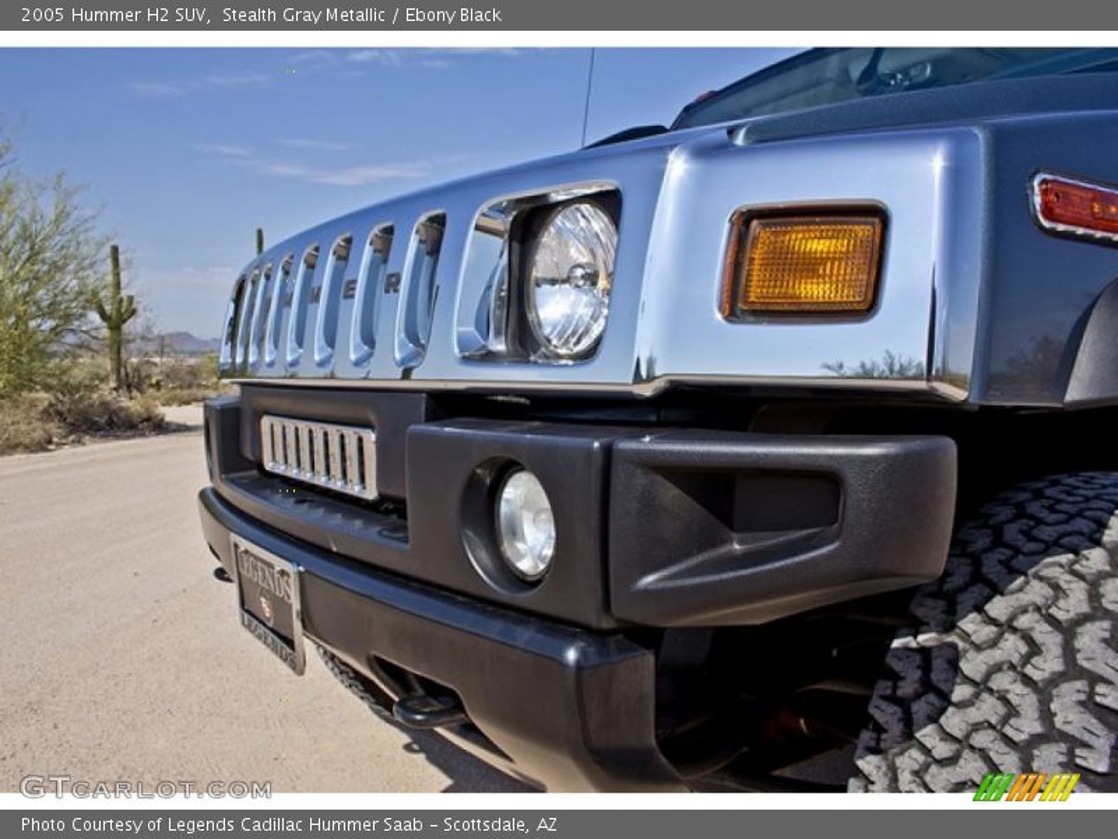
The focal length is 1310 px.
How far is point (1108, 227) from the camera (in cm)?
130.2
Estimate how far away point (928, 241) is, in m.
1.230
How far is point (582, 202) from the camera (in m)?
1.413
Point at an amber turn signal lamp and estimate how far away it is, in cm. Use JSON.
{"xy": [802, 263], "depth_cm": 129.1}
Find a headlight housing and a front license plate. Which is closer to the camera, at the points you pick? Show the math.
Headlight housing: at (570, 280), depth: about 143.5 cm
Front license plate: at (270, 601), depth: about 182.7 cm
Depths: 143.5 < 182.7
Answer: headlight housing
